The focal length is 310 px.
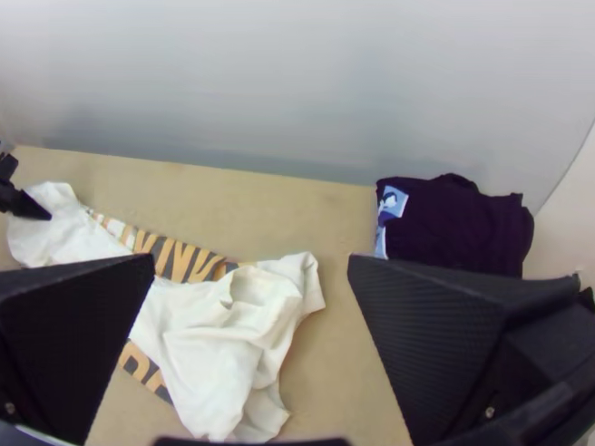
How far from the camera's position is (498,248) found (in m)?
0.398

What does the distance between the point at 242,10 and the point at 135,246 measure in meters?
0.440

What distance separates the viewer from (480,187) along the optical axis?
663mm

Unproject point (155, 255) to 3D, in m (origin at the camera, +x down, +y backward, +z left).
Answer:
(0.056, -0.462, 0.224)

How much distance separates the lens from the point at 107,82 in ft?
1.896

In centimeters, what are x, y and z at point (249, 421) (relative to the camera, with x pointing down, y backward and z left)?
(25.5, -33.4, 4.9)

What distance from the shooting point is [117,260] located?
0.079 meters

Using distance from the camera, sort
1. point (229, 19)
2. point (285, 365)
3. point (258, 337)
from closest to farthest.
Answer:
point (258, 337), point (285, 365), point (229, 19)

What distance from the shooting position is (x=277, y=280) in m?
0.395

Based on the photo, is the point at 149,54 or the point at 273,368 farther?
the point at 149,54

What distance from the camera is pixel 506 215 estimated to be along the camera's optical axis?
0.406 m

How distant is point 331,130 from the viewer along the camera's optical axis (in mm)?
613

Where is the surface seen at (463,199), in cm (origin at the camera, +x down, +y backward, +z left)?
(-2.9, -45.3, -27.1)

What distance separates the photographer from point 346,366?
38.3 cm

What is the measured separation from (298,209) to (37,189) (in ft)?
1.740

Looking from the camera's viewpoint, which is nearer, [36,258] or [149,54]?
[36,258]

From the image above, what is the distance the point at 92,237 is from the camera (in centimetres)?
44.5

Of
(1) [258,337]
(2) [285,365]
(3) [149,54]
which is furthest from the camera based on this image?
(3) [149,54]

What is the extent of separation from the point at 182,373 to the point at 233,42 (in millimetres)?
531

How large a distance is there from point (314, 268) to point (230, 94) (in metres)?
0.385

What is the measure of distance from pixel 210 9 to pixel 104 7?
9.48 inches

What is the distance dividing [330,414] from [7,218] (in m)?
0.748

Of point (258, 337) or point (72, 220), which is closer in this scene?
point (258, 337)
